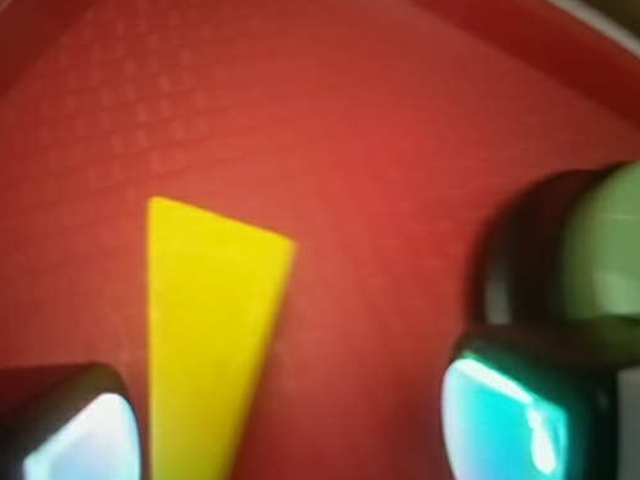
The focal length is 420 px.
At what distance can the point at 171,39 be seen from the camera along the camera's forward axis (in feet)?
0.396

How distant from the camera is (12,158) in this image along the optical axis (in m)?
0.099

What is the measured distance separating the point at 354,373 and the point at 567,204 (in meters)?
0.063

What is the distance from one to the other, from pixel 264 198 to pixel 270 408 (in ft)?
0.170

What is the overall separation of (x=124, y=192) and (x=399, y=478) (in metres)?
0.095

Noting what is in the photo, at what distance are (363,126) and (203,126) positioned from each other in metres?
0.046

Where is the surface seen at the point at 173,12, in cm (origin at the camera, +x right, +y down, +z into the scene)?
(-4.5, -7.1, 12.4)

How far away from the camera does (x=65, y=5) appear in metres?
0.112

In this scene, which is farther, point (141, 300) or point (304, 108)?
point (304, 108)

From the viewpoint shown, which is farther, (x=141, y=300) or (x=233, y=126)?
(x=233, y=126)

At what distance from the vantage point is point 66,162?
102 mm

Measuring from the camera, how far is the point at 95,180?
10.2 centimetres

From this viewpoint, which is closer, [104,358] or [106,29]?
[104,358]

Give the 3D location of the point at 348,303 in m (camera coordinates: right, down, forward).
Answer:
(0.007, 0.016, 0.105)

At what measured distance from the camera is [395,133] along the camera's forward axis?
0.126 meters

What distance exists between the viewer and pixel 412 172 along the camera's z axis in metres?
0.122

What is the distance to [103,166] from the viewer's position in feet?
0.340

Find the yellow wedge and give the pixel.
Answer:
[210,363]
